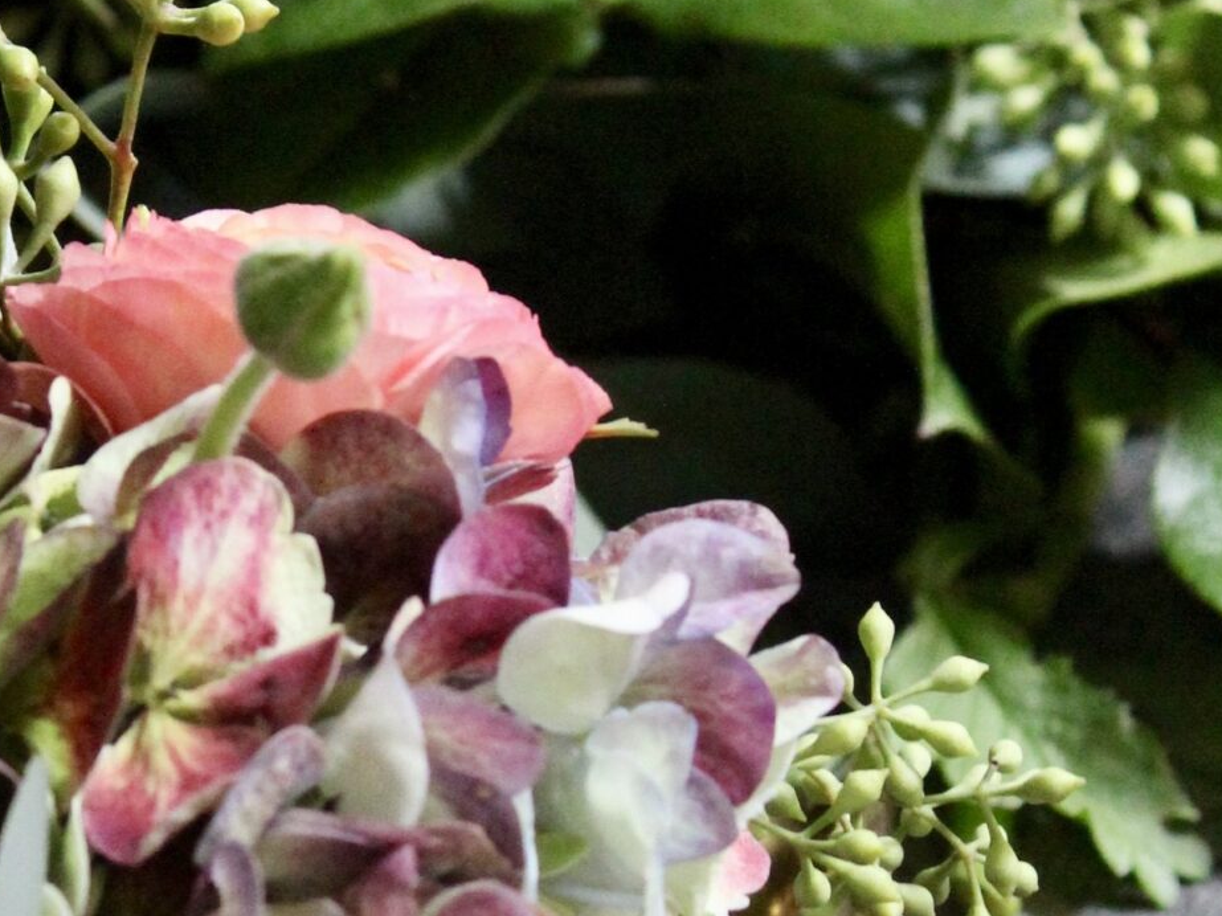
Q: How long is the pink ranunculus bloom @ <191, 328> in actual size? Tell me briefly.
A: around 0.058 m
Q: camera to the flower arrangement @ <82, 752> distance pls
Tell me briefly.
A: 0.473 m from the camera.
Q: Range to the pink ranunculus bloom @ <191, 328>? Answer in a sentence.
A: The camera is 0.498 m from the pink ranunculus bloom @ <191, 328>.
